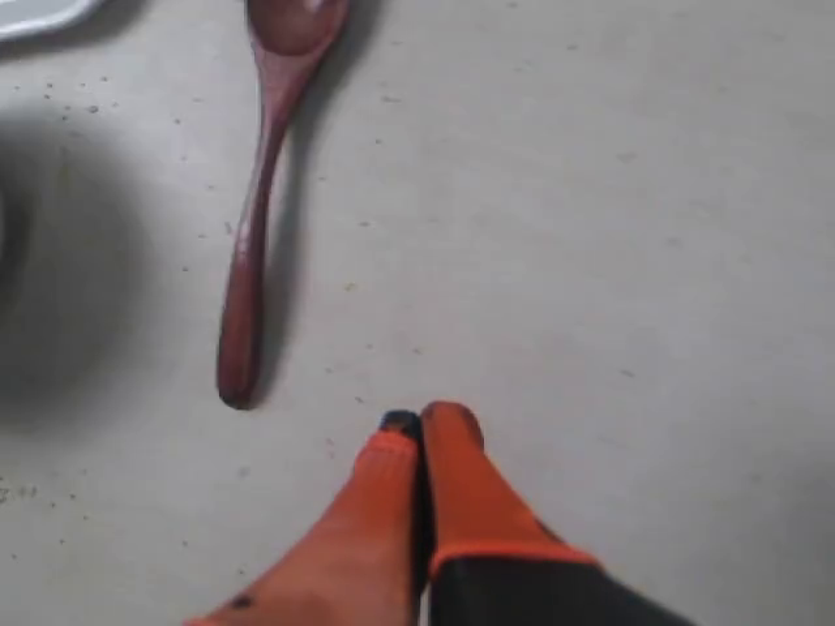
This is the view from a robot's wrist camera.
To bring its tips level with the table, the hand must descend 11.0 cm.
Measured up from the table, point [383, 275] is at 0.0 cm.
